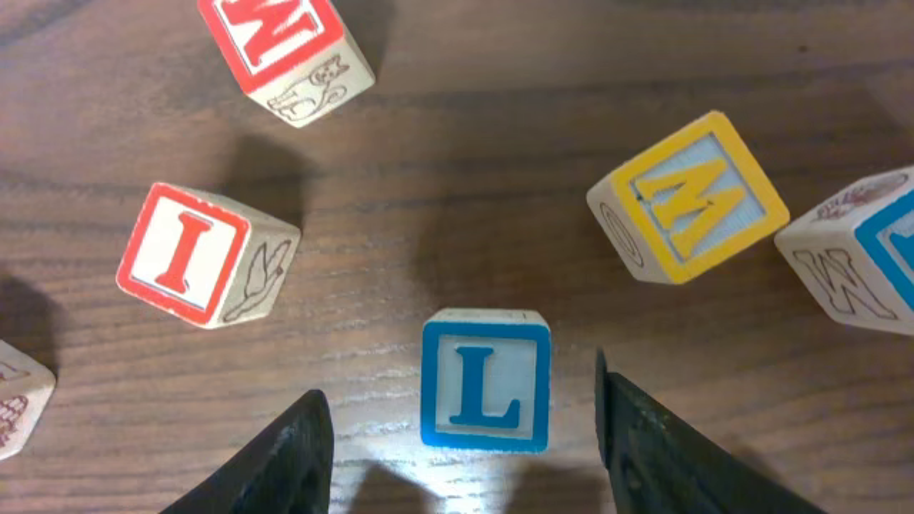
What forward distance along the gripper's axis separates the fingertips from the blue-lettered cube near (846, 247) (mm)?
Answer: Around 24 mm
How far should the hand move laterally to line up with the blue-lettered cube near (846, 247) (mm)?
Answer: 89 mm right
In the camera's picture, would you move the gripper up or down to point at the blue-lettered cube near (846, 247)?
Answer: Up
